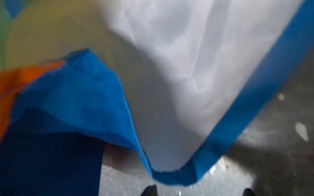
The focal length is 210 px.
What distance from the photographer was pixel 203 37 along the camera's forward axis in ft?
0.298

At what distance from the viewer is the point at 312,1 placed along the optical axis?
0.202 feet

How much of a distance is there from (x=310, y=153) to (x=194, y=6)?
0.246 ft

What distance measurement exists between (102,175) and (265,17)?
18.0cm

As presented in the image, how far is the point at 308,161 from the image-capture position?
2.99 inches

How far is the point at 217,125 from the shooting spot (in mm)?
104

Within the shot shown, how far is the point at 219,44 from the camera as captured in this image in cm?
8.8

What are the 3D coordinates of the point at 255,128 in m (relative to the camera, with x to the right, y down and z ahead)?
(0.045, 0.014, 0.090)

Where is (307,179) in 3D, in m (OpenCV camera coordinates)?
(0.062, 0.032, 0.078)

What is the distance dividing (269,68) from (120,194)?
15.6cm

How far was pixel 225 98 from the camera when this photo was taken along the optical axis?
0.096 meters

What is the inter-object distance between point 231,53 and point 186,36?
0.023 meters

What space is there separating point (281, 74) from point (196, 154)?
6.4 cm

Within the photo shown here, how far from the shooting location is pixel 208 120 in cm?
10.7

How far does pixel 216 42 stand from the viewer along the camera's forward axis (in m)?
0.088

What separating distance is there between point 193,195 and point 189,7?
0.100 meters

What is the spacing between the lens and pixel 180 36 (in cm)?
9.8

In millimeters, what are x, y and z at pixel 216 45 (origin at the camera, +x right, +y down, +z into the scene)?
(27, -22, 89)
